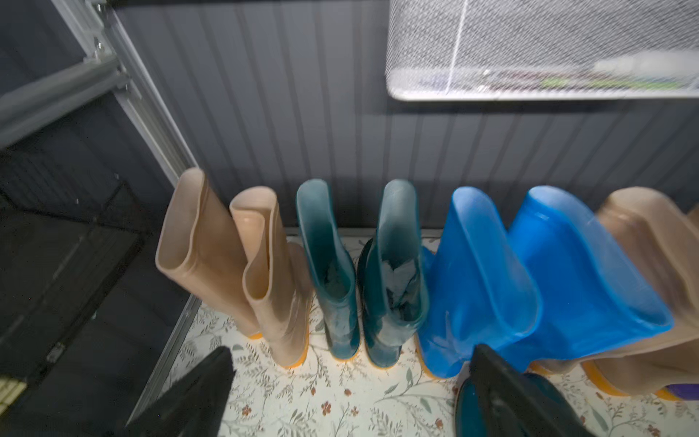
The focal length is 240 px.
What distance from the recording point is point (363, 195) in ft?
1.912

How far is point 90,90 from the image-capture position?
0.350 meters

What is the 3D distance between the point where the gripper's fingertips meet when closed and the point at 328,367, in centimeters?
38.3

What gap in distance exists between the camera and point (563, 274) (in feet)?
0.841

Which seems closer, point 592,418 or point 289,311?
point 289,311

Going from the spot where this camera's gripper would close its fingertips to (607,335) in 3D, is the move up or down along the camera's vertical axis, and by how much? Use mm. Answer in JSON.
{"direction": "down", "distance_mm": 49}

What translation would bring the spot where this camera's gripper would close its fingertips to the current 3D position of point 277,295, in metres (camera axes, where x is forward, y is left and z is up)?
(0.163, 0.076, -0.026)

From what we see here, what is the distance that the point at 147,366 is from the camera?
442mm

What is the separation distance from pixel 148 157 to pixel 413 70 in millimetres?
496

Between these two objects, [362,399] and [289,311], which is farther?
[362,399]

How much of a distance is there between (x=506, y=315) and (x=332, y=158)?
0.404 meters

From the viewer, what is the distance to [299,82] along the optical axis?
0.417 meters

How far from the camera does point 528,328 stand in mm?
196

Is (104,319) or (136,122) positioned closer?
(104,319)

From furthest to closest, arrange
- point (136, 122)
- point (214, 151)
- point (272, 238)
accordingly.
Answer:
point (214, 151) → point (136, 122) → point (272, 238)

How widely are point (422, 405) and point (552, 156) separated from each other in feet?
1.612

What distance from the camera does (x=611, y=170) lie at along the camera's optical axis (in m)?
0.494

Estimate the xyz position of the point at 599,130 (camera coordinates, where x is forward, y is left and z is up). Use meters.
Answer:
(0.439, -0.450, 0.148)

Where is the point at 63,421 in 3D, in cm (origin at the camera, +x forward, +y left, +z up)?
(32.7, 38.4, -25.6)

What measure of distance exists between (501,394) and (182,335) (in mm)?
563

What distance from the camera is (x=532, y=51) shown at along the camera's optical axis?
0.263 metres

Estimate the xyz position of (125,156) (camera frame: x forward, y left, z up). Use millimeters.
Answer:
(422, 386, 99)

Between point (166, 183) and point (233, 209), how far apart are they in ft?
1.076

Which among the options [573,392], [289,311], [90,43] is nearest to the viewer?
[289,311]

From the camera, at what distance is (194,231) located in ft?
0.917

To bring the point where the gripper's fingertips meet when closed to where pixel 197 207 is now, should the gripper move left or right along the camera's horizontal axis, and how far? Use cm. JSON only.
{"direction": "left", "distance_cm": 19.3}

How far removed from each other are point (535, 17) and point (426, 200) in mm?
367
